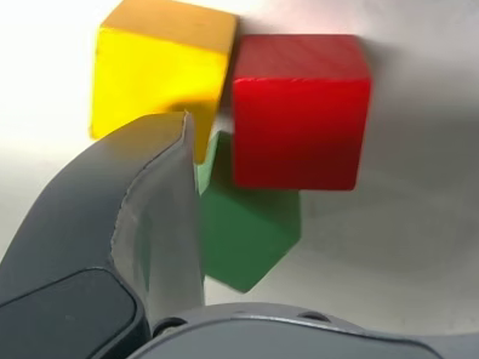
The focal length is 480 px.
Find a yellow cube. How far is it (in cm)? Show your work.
Pixel: (161, 69)
Endpoints: (93, 60), (221, 90)
Apparent size = √((221 - 93)² + (90 - 60)²) = 131 px
True size ≈ 4.0 cm
Distance = focal length × true size / apparent size = 480 × 4.0 / 131 = 14.7 cm
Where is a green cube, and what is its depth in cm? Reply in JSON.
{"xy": [246, 228], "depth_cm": 16.9}
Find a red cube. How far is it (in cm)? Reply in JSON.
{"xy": [302, 109], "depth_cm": 14.0}
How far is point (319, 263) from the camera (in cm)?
22.8
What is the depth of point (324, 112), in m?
0.140
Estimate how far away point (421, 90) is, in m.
0.173
